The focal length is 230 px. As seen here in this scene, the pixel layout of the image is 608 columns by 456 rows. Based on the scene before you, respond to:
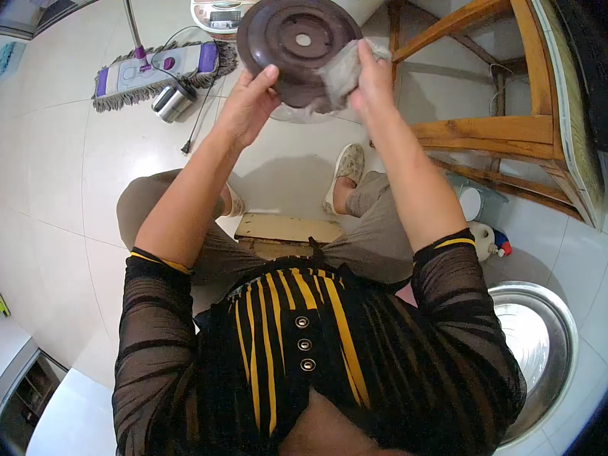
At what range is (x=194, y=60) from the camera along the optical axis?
0.533 meters

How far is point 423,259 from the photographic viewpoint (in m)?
0.301

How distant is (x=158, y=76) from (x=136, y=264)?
2.193 feet

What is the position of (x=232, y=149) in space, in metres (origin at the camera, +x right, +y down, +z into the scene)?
(-0.090, -0.100, 0.275)

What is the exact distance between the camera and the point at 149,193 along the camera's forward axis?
1.035 ft

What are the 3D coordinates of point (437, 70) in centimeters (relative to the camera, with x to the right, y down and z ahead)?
(52.6, -59.9, 63.2)

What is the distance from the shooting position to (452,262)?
0.239 meters

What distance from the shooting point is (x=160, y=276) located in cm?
24.7

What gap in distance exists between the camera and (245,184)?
74.1 centimetres

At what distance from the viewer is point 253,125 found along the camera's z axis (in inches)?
11.25

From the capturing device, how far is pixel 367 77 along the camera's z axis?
25.5 centimetres

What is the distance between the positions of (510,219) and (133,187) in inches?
50.92

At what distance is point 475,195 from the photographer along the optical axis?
705 mm

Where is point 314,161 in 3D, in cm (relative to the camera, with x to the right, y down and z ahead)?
(3.3, -21.3, 72.4)
